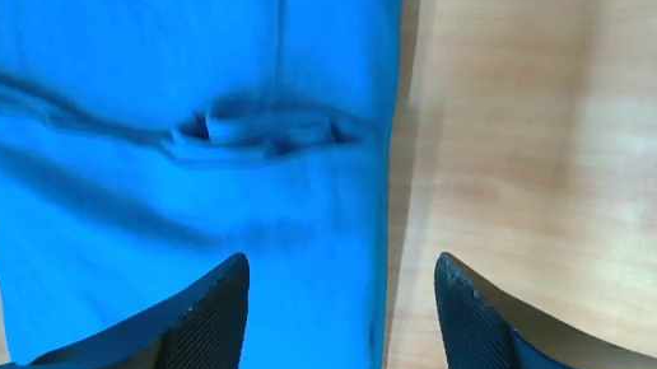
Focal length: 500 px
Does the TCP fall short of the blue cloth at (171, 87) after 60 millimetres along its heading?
Yes.
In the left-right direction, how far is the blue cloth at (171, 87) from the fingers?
2.8 inches to the left.
